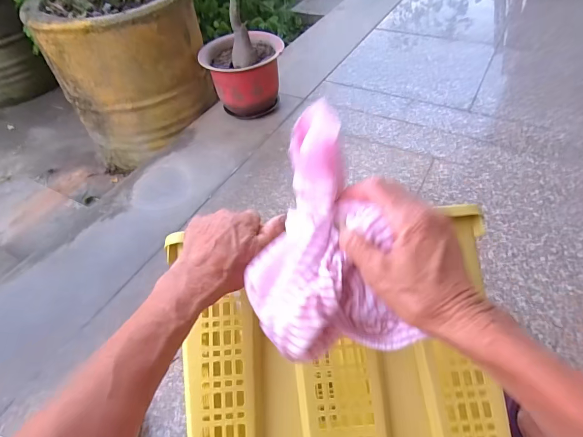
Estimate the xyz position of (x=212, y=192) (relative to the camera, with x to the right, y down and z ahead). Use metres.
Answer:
(-0.254, -0.084, 1.192)

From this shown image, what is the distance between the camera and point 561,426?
0.21 meters

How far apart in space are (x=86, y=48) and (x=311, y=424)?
1312 millimetres

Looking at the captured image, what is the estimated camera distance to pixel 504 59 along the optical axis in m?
1.62

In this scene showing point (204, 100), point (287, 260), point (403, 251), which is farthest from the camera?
point (204, 100)

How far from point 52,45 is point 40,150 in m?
0.63

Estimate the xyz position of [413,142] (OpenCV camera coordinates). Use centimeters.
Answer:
(42.3, -26.3, 128.5)

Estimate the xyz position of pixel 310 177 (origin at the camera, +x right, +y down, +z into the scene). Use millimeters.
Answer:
(15, -33, 295)

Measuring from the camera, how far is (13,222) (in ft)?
4.51

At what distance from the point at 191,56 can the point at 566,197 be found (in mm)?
1343

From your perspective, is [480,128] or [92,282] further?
[480,128]

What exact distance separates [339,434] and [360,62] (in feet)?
5.58

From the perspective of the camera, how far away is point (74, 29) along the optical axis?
1.16 metres

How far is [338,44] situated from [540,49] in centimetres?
91.6

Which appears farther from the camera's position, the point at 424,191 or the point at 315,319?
the point at 424,191

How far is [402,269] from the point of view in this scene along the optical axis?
0.26 meters

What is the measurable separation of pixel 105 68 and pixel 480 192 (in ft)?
4.15

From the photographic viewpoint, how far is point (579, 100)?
55.61 inches

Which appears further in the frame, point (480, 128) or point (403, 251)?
point (480, 128)

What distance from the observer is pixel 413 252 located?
0.838 ft

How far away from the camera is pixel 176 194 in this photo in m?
1.19

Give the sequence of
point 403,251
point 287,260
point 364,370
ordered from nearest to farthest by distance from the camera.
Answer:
point 403,251 < point 287,260 < point 364,370

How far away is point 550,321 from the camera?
818 mm
